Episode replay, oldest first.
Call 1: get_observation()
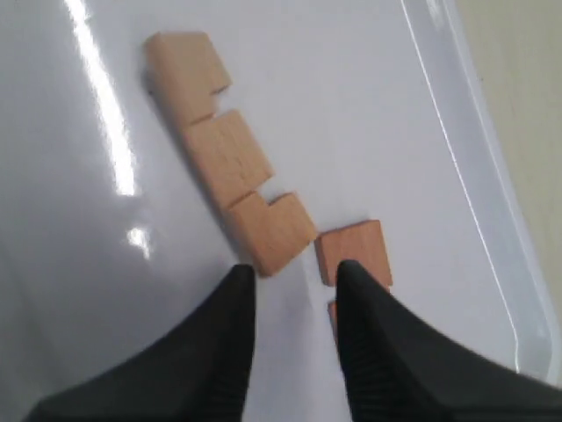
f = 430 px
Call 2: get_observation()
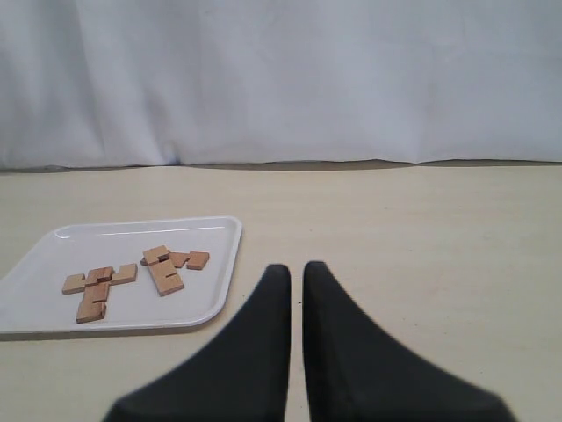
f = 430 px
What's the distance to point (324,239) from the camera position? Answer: 52.3 centimeters
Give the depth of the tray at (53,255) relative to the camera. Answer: 54.2 centimeters
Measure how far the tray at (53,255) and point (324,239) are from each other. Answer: 33.6 centimeters
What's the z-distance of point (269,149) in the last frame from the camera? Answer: 70.3 centimeters
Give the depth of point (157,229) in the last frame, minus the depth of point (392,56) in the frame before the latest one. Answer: 39.8 centimeters
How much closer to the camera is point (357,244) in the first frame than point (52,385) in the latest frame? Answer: 20.8 centimeters
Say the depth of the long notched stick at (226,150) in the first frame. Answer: 13.6 centimeters
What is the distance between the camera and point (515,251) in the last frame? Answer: 47.6 centimeters
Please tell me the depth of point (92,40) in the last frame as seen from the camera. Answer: 66.6 centimeters
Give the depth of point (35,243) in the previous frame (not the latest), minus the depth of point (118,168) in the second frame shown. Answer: -65.2 centimeters
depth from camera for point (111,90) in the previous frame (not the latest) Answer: 13.0 centimeters
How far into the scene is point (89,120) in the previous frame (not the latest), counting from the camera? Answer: 12.7 centimeters
